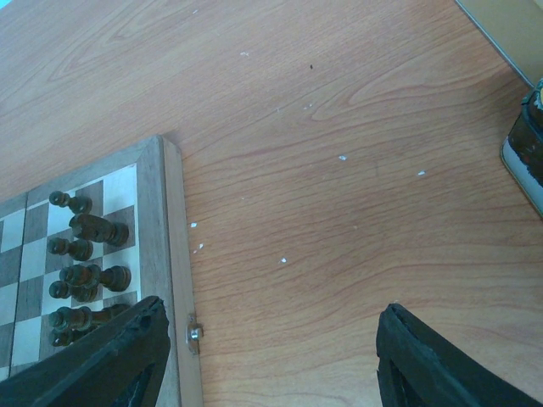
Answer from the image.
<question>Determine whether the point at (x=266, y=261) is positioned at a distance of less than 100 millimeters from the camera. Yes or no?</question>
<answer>No</answer>
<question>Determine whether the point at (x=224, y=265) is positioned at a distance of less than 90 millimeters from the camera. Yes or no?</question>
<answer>No</answer>
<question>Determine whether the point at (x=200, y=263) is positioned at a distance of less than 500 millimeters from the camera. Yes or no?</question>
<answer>Yes</answer>
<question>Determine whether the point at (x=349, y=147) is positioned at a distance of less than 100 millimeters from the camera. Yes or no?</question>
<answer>No</answer>
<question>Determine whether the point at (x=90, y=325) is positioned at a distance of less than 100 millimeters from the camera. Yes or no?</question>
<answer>No</answer>
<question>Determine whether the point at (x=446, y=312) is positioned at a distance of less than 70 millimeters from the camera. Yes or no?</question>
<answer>No</answer>
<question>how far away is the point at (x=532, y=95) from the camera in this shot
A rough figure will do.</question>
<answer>134 millimeters</answer>
